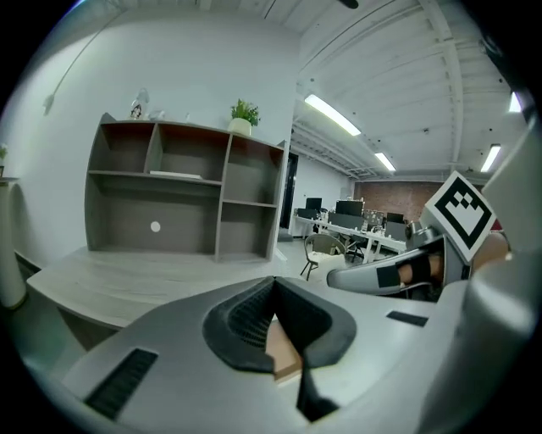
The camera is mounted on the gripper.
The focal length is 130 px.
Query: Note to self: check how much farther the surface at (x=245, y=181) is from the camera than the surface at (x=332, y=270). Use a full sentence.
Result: The depth gap between the surface at (x=332, y=270) and the farther surface at (x=245, y=181) is 48.4 cm.
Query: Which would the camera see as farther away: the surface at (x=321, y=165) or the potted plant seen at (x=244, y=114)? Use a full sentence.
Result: In terms of distance to the camera, between the surface at (x=321, y=165) and the potted plant seen at (x=244, y=114) the larger belongs to the surface at (x=321, y=165).
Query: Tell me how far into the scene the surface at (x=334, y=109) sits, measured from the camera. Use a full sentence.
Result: The surface at (x=334, y=109) has a depth from the camera of 134.6 cm.
